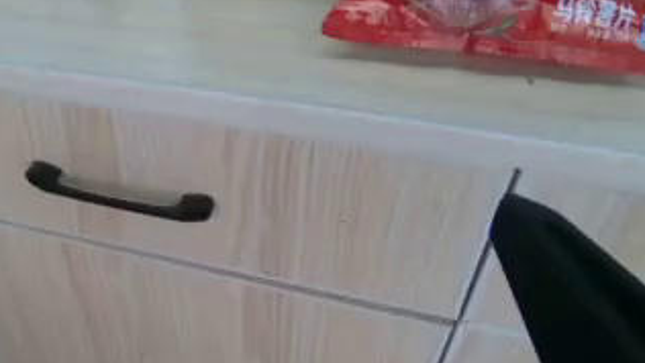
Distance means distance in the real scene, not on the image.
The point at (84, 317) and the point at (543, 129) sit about 36.9 centimetres from each other.
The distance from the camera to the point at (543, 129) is 34.5 centimetres.
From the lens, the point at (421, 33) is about 35.1 centimetres away.
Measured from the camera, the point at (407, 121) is 34.1 centimetres away.
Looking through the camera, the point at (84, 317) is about 51.6 centimetres away.
